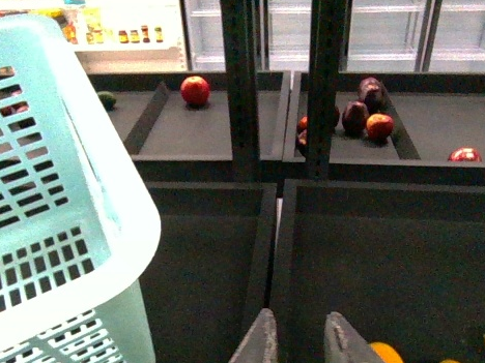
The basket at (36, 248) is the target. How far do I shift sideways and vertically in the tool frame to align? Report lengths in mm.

Go 246 millimetres to the left and 158 millimetres down.

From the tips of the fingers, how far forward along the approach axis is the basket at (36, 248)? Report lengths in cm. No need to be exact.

Looks like 29 centimetres.

